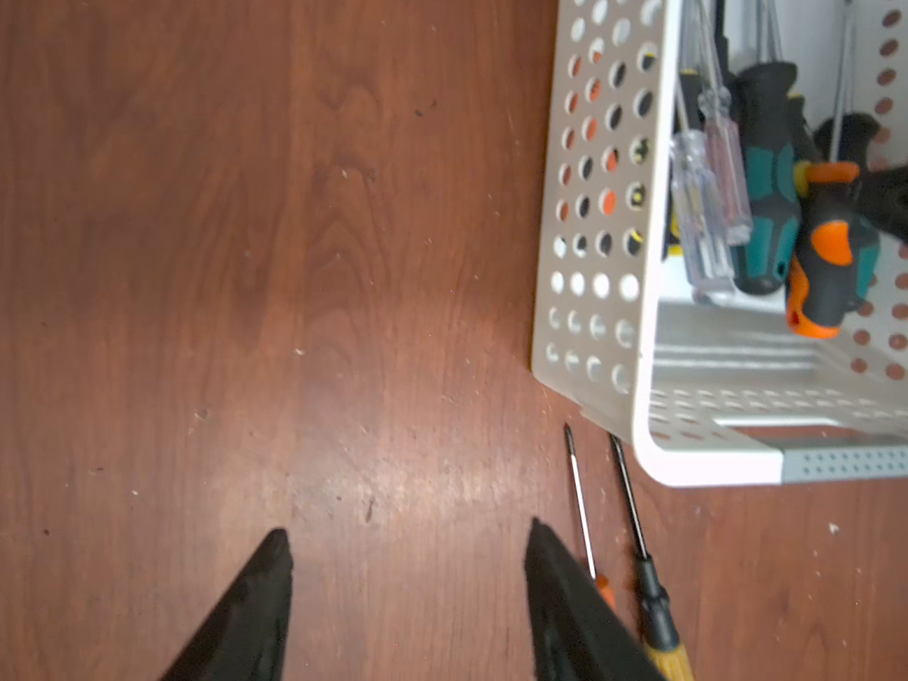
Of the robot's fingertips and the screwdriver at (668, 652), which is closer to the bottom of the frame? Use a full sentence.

The screwdriver at (668, 652) is closer to the bottom edge than the robot's fingertips.

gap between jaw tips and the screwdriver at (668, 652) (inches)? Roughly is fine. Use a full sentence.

The separation between the fingertips and the screwdriver at (668, 652) measures 9 inches.

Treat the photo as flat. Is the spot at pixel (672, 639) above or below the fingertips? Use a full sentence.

In the photo, the spot at pixel (672, 639) is below the fingertips.

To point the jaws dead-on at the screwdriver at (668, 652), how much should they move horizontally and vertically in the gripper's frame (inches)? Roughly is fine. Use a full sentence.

In the gripper's own frame, pointing the fingers straight at the screwdriver at (668, 652) calls for a shift of 5 inches right and 7 inches down.

